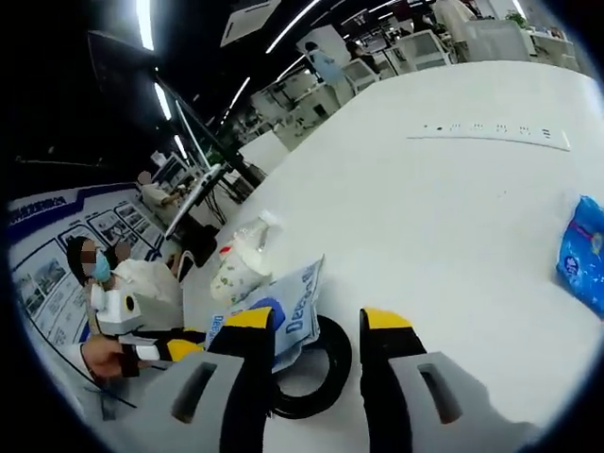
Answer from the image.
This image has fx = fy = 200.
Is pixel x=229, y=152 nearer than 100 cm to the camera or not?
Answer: Yep.
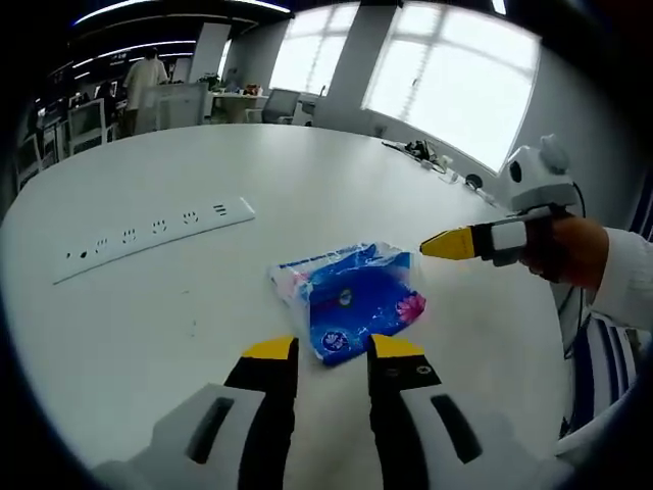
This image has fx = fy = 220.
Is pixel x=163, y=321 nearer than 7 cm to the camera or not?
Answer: Nope.
